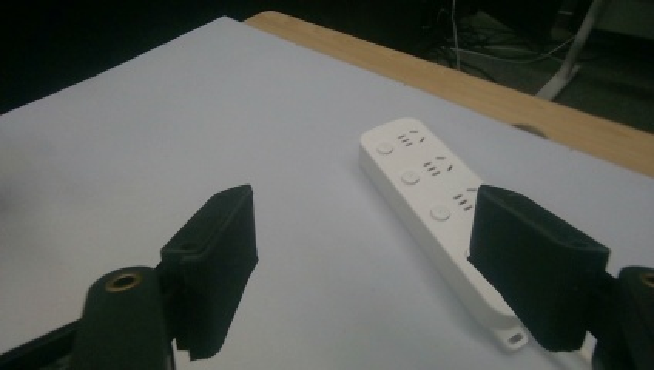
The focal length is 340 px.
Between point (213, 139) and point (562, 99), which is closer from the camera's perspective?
point (213, 139)

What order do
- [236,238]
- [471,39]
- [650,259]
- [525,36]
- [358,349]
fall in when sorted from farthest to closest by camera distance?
[471,39]
[525,36]
[650,259]
[358,349]
[236,238]

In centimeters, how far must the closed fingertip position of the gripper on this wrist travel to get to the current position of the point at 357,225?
18.6

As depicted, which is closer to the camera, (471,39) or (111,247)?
(111,247)

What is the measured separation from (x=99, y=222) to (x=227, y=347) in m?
0.185

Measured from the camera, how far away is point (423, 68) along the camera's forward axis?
477mm

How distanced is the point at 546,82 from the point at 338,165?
5.204ft

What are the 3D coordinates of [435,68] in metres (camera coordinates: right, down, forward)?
(0.156, -0.165, 0.476)

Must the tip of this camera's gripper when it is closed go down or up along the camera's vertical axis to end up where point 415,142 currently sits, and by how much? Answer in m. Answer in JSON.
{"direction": "up", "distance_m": 0.046}

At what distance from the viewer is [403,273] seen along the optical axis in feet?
0.863

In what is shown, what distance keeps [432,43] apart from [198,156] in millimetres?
1729

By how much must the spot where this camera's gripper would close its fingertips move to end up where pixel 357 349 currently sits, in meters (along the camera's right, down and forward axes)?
(0.012, 0.106, 0.117)

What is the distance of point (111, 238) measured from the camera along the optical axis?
0.999 feet

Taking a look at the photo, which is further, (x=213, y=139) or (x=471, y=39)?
(x=471, y=39)

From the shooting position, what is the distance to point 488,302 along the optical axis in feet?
0.697

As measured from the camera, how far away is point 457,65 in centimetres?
165.1

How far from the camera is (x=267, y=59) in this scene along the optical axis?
0.504 m

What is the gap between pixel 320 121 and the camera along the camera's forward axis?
15.59 inches

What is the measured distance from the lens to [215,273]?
0.233ft

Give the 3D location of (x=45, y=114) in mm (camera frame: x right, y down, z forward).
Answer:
(-375, -93, 443)

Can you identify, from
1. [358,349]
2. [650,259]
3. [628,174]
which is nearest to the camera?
[358,349]

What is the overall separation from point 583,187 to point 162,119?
18.25 inches

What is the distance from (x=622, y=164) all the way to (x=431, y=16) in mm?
1658

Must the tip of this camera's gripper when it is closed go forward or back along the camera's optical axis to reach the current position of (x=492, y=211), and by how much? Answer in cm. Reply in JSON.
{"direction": "back", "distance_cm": 2.4}

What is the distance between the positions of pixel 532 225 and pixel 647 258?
0.274 metres

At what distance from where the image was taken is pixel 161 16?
600mm

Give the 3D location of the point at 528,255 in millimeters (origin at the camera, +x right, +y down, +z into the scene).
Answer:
(46, 16, 77)
